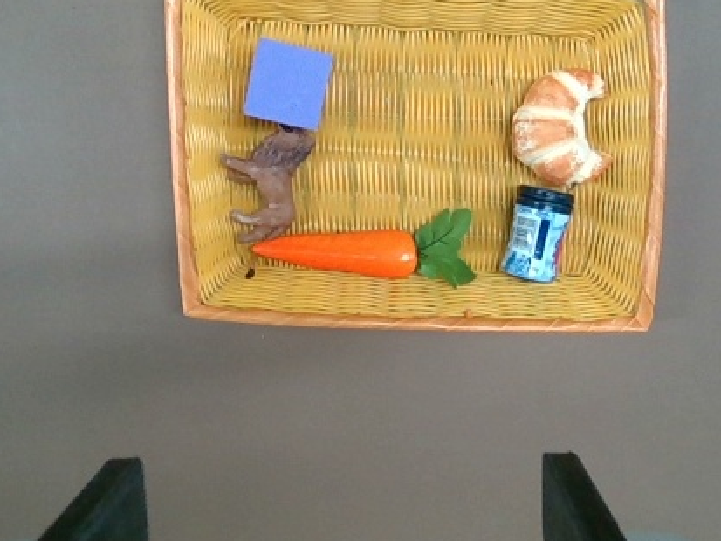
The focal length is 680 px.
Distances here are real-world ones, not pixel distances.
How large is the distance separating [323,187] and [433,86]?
132mm

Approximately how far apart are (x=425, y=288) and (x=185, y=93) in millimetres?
257

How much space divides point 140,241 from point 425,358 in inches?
11.07

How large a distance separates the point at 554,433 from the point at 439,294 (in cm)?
18.6

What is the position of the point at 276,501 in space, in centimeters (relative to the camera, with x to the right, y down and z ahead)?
(-7.9, 22.0, 66.6)

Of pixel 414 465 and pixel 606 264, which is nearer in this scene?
pixel 606 264

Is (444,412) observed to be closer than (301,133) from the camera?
No

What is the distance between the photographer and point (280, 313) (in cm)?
56.6

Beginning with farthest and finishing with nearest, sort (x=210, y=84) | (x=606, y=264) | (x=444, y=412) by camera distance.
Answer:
1. (x=444, y=412)
2. (x=606, y=264)
3. (x=210, y=84)

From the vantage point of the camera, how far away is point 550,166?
55.4 cm

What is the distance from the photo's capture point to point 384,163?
0.597m

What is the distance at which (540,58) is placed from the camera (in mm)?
572

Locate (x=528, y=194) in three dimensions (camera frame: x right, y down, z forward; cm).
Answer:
(14.4, -6.5, 57.0)

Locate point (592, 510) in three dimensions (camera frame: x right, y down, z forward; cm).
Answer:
(4.2, 4.3, 12.4)

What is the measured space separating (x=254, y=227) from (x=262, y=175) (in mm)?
48

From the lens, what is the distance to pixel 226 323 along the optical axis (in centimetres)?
63.3

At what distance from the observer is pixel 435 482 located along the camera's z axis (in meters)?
0.658

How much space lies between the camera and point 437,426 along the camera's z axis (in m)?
0.647

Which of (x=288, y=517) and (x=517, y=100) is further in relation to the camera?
(x=288, y=517)

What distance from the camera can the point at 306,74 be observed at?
1.707 ft

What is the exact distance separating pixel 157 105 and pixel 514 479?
1.571ft

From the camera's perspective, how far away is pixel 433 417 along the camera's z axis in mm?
645

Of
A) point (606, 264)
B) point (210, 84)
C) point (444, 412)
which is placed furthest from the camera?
point (444, 412)
